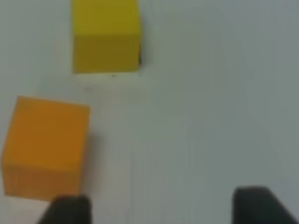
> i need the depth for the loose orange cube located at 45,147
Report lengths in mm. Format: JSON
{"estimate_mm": 355}
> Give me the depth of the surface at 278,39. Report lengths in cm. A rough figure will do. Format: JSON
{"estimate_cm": 45}
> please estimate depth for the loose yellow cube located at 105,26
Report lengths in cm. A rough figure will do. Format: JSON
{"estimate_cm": 40}
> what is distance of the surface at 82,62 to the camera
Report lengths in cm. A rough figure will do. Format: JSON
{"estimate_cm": 42}
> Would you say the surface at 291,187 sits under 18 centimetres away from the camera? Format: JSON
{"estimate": false}
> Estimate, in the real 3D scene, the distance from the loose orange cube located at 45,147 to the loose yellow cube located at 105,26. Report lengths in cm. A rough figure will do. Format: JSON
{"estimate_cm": 8}
